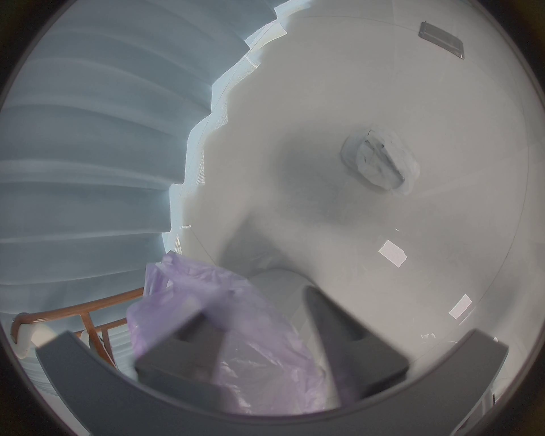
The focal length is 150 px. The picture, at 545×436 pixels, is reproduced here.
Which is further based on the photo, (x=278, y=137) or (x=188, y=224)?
(x=188, y=224)

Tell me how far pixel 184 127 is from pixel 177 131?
0.94 inches

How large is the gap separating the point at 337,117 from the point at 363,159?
0.112m

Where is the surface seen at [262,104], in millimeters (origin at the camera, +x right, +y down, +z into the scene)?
(-21, -248, 272)

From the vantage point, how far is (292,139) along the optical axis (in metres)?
0.245

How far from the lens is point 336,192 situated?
215 mm

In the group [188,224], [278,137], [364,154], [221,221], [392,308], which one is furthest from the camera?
[188,224]

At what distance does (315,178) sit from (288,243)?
12.2 centimetres

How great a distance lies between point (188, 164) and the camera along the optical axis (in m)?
0.434

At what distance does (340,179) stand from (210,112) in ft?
1.329

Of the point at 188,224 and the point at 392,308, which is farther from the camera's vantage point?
the point at 188,224

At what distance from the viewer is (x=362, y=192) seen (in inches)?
7.65

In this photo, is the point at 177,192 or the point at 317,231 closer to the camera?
the point at 317,231

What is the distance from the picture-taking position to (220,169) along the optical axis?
13.64 inches

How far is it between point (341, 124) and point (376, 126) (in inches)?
2.15

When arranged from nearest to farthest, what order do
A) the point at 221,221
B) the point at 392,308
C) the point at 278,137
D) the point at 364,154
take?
1. the point at 364,154
2. the point at 392,308
3. the point at 278,137
4. the point at 221,221

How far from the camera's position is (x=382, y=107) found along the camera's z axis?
6.33 inches

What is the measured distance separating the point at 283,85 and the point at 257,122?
9.8 cm

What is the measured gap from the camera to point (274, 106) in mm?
258

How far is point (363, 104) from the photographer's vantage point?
0.574ft

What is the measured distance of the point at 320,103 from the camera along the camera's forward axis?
211 millimetres

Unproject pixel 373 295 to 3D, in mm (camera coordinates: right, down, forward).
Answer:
(157, 119, 187)

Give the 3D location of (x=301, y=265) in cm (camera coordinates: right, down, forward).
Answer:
(5.2, 8.3, 25.2)
